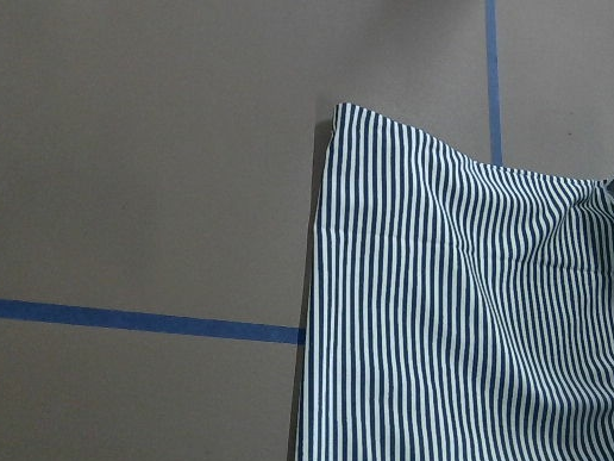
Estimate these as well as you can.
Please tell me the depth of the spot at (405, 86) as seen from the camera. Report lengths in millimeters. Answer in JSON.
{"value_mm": 418}
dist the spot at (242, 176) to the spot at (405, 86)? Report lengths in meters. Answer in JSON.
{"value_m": 0.151}
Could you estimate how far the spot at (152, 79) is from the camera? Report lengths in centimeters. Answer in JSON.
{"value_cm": 36.1}
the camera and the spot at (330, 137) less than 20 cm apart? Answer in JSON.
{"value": false}
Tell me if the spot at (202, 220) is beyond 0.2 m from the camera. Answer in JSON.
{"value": true}
